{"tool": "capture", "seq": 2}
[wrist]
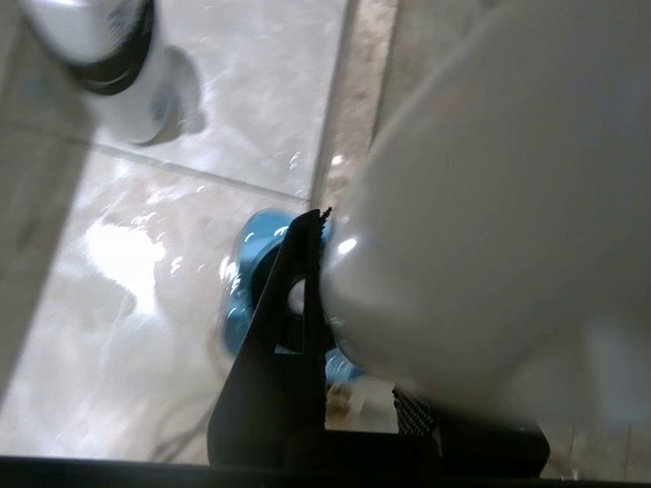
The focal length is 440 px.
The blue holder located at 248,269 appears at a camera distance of 0.27m.
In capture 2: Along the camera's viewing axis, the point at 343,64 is 0.43m out.
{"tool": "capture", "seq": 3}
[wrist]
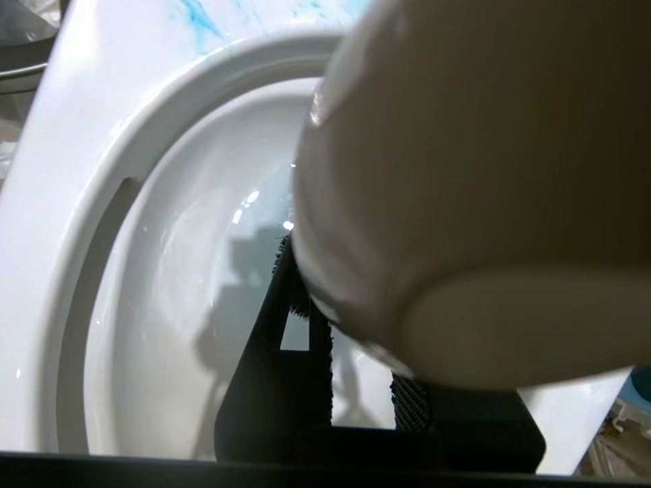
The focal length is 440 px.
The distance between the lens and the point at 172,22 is 0.23m.
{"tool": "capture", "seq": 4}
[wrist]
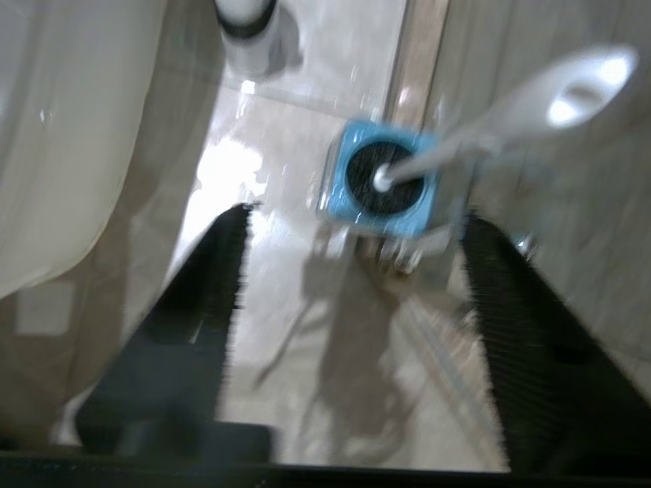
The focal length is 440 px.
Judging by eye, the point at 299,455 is 0.62m from the camera.
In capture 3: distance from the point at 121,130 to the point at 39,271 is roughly 0.09m
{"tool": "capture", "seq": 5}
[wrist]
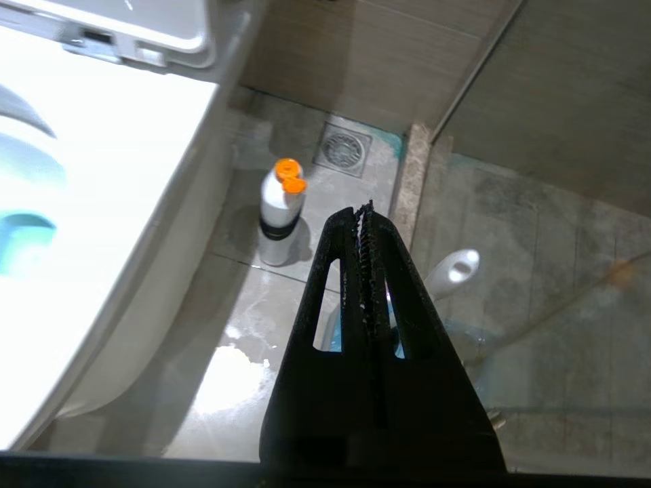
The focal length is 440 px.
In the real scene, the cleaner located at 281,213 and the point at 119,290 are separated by 0.28m, point to point.
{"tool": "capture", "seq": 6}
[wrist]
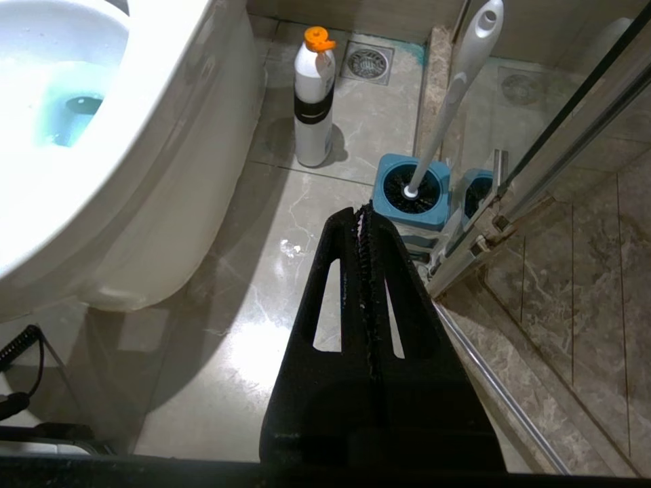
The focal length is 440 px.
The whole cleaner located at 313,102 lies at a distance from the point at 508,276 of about 0.41m.
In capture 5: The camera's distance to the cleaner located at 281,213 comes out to 0.59m.
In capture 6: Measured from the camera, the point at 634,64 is 0.23m away.
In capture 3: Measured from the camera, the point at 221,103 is 0.29m away.
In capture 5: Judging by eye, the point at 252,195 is 0.83m from the camera.
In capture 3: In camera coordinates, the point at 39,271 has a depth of 0.23m.
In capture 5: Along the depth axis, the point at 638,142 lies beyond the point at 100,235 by 0.39m.
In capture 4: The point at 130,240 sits 0.57m from the camera.
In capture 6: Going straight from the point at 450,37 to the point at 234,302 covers 0.66m.
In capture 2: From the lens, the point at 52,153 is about 0.40m away.
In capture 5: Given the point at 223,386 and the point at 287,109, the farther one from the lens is the point at 287,109.
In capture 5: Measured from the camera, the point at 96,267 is 0.33m away.
